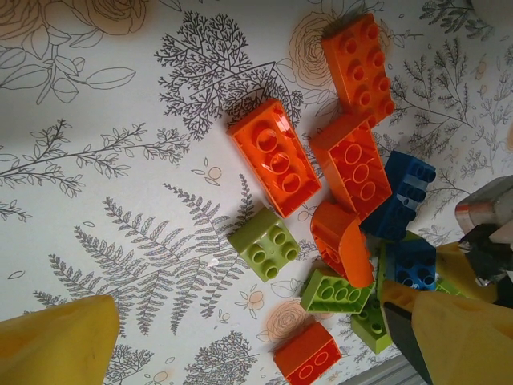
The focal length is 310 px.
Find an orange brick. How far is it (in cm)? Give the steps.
Position in the image: (264, 135)
Edges: (255, 172), (300, 144)
Apparent span = √((300 - 255)² + (172 - 144)²) = 53 px
Actual span ≈ 3.0 cm
Distance = focal length · actual span / apparent span = 310 · 3.0 / 53 = 17.5 cm
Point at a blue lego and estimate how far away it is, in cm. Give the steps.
Position in the image: (410, 176)
Edges: (378, 237), (416, 158)
Apparent span = √((416 - 378)² + (237 - 158)²) = 88 px
Actual span ≈ 6.2 cm
Distance = focal length · actual span / apparent span = 310 · 6.2 / 88 = 21.8 cm
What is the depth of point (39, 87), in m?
0.125
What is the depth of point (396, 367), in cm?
36.4
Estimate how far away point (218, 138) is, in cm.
16.8
